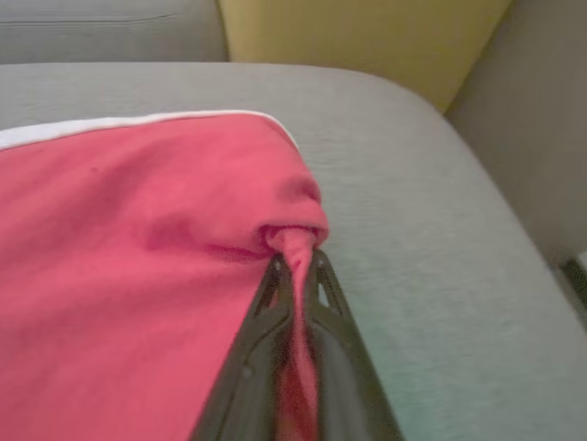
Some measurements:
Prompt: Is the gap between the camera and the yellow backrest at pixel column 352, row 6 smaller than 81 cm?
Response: Yes.

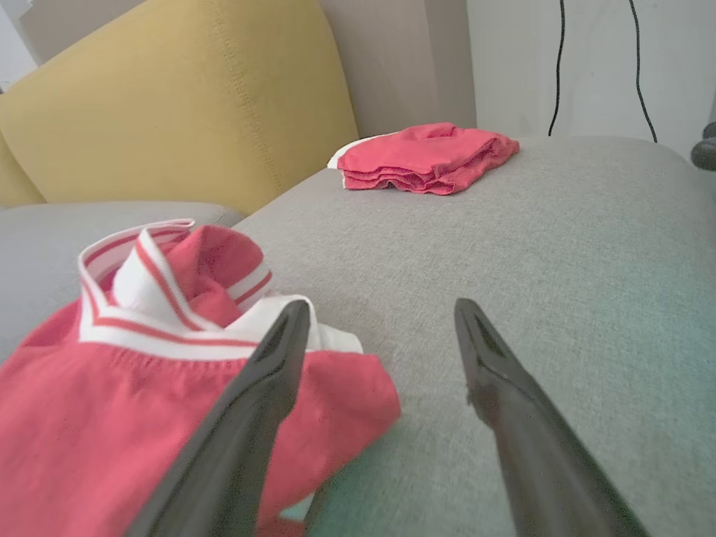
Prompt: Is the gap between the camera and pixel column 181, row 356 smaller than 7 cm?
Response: No.

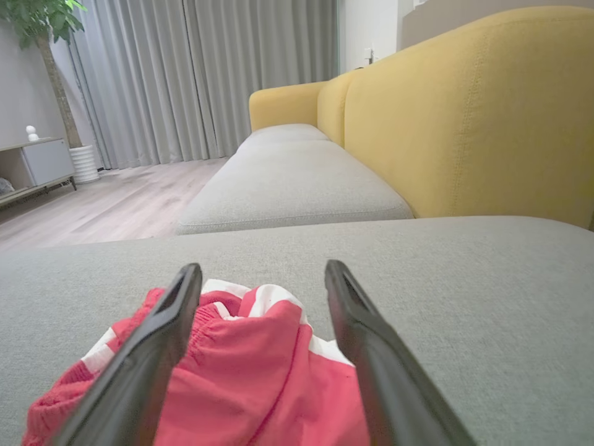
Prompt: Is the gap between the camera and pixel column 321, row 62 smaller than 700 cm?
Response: Yes.

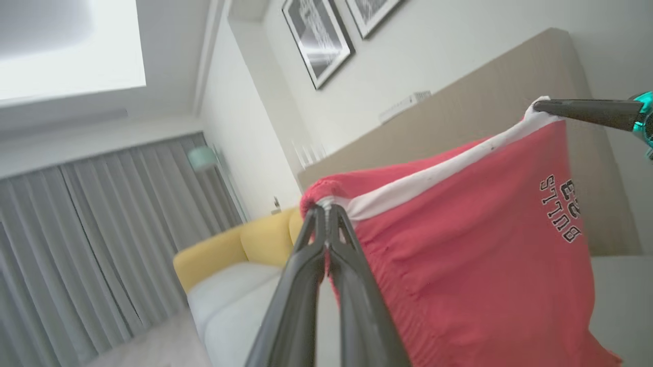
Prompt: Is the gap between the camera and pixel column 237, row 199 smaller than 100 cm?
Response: No.

